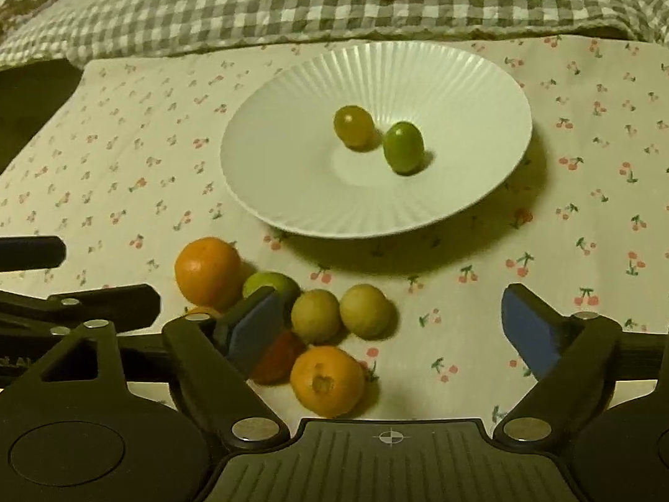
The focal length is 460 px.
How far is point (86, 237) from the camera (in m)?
0.31
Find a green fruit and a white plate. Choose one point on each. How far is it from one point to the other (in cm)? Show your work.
Green fruit: at (404, 149), depth: about 30.9 cm
White plate: at (290, 171), depth: about 31.2 cm
Difference across the image: about 7.9 cm
Depth difference = 31.2 - 30.9 = 0.3 cm
Total distance = sqrt(difference across the image^2 + depth difference^2) = sqrt(7.9^2 + 0.3^2) = 7.9 cm
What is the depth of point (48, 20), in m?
0.61
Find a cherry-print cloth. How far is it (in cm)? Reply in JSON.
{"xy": [659, 197], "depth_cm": 27.8}
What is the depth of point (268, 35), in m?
0.48
